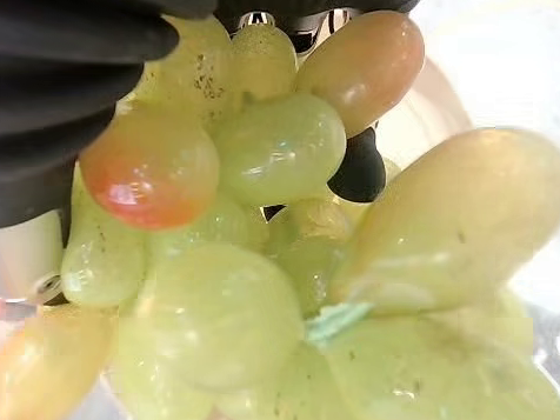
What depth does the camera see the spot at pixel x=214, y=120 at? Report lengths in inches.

That's 3.2 inches.

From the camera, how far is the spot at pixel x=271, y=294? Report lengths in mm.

The depth is 74 millimetres.

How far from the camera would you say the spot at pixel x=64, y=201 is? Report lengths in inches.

The camera is 2.6 inches from the spot at pixel x=64, y=201.

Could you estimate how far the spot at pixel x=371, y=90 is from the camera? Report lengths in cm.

That's 8.6 centimetres.

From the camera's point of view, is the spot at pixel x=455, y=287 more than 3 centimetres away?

yes

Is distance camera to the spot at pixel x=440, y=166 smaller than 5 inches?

yes

